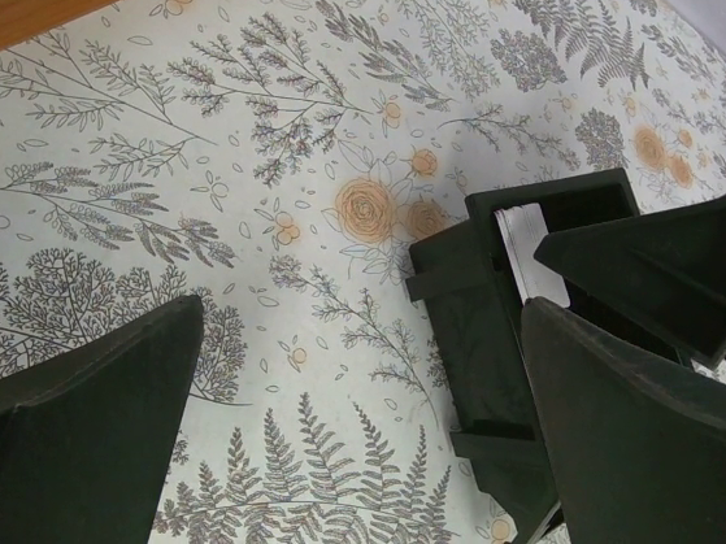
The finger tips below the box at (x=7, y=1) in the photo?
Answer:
yes
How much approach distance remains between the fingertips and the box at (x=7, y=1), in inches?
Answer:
5.6
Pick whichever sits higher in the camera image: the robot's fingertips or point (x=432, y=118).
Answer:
point (x=432, y=118)
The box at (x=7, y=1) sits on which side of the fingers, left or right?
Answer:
left
